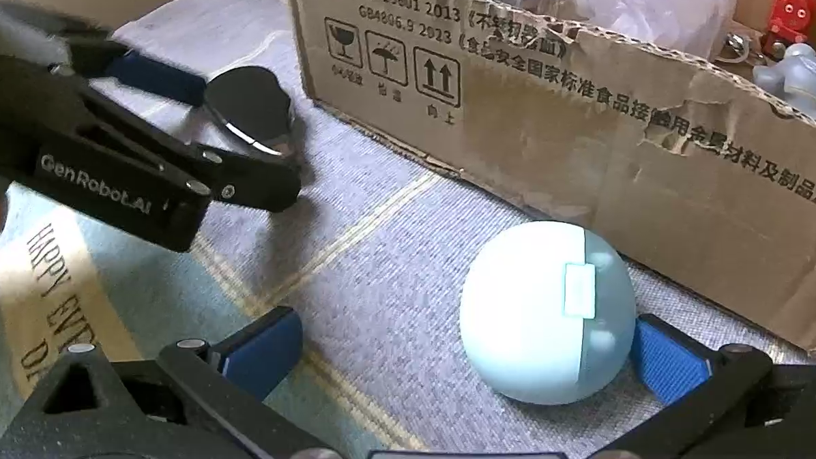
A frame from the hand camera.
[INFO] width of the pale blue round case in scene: 0.043m
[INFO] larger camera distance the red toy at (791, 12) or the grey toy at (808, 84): the red toy
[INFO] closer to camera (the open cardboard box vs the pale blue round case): the pale blue round case
